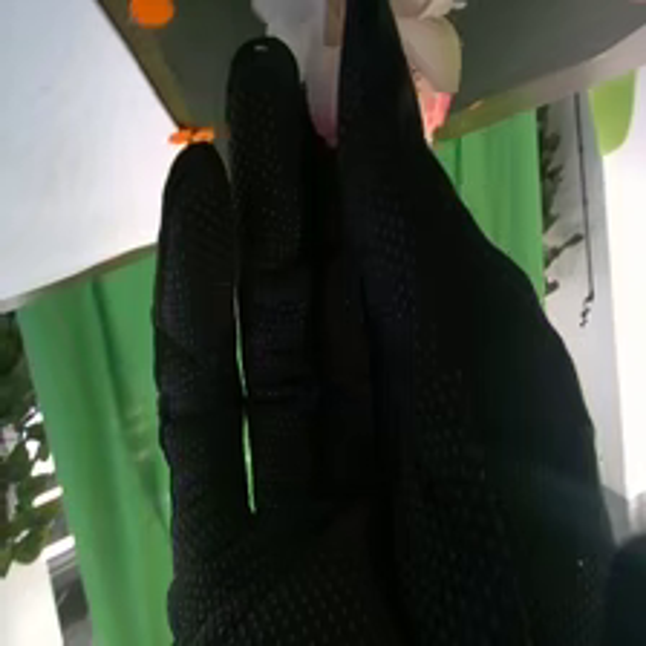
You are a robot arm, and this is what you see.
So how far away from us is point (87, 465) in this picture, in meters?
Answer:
Approx. 1.173m
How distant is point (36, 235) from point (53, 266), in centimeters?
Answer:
Approx. 8.7cm
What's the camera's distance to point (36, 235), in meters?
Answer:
Approx. 0.240m
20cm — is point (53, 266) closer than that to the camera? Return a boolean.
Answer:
False
